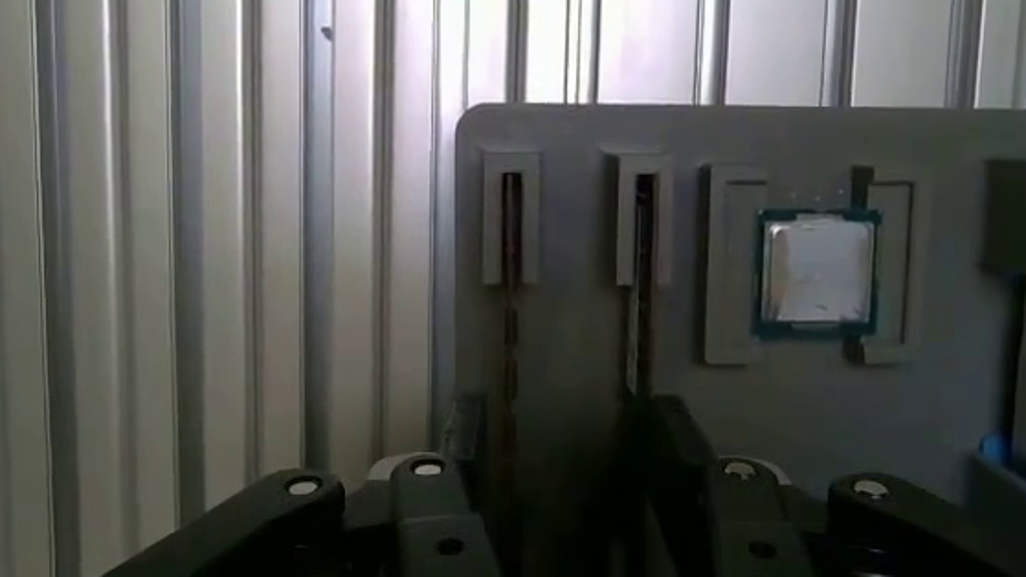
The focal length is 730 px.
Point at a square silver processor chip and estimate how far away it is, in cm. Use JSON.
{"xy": [817, 256], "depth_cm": 20.6}
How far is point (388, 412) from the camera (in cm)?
22.7
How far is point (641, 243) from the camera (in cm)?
20.9
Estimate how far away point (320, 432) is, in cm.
22.7
